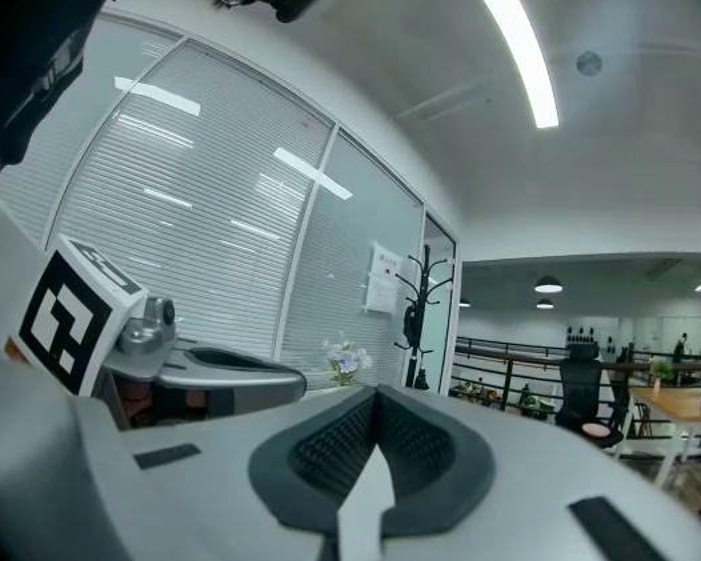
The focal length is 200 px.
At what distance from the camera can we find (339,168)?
1.191 m

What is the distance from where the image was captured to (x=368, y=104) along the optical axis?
54.25 inches

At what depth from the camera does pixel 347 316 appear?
47.45 inches

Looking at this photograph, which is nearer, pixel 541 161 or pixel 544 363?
pixel 544 363

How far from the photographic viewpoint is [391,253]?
4.791 ft

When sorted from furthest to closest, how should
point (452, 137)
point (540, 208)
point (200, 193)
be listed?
point (452, 137), point (540, 208), point (200, 193)

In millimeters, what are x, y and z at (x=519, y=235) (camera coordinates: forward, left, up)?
(1935, -2054, 584)

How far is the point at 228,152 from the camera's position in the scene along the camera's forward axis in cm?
80.0

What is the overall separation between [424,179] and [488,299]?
4.897 metres

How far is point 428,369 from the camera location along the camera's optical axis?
1.941m

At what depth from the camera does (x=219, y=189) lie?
79.0 cm

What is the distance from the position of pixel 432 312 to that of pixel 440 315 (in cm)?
18.7

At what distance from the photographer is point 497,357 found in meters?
1.850

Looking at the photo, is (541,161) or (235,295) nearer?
(235,295)

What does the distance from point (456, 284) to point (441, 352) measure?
86.7cm

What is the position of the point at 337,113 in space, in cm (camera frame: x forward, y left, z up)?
(118.5, 11.9, 116.4)

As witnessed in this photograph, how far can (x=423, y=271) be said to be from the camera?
128.5 cm

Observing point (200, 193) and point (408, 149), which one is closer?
point (200, 193)

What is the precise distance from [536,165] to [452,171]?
3.975 feet

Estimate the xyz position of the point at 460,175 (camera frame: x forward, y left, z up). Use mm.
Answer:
(2512, -1590, 1591)

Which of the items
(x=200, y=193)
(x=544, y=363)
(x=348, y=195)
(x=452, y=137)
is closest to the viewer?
(x=200, y=193)

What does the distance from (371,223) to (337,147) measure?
0.554 metres

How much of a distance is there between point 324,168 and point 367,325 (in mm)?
1017
